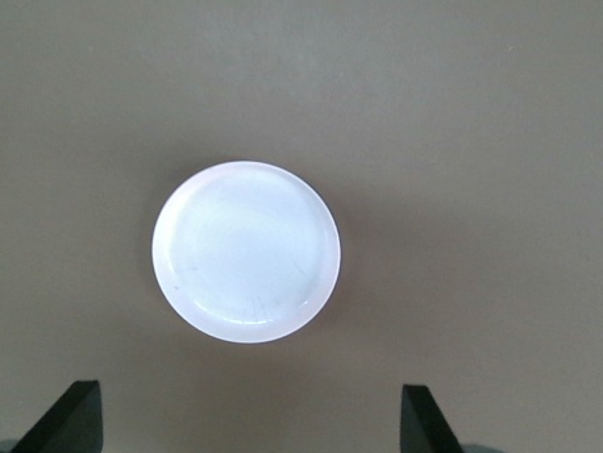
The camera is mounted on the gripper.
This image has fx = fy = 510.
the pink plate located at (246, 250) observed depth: 20.1 inches
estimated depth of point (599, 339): 21.2 inches
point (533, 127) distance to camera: 19.4 inches
